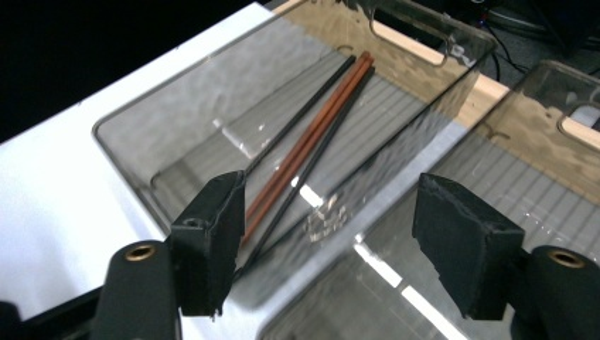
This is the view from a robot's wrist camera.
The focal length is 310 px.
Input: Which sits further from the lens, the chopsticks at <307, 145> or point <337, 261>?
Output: the chopsticks at <307, 145>
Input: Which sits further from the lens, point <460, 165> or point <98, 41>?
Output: point <98, 41>
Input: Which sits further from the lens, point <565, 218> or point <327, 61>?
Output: point <327, 61>
